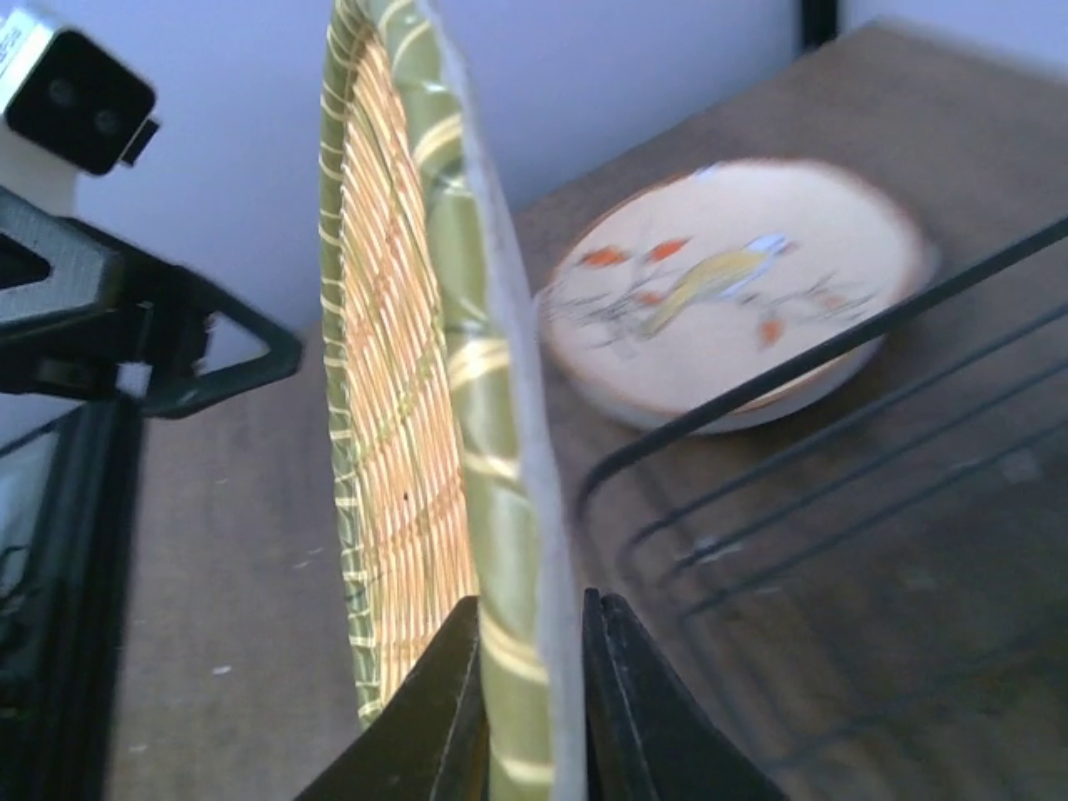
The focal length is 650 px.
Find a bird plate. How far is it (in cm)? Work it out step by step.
Position in the image: (731, 266)
Endpoints: (555, 359), (877, 190)
Apparent span = √((877 − 555)² + (359 − 190)²) = 364 px
Real span ≈ 19.9 cm
Depth = focal length × real span ÷ apparent span = 650 × 19.9 ÷ 364 = 35.5 cm
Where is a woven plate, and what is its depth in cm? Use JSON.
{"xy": [446, 484], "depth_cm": 13.2}
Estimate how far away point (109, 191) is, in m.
0.499
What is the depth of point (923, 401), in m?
0.315
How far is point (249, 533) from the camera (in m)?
0.417
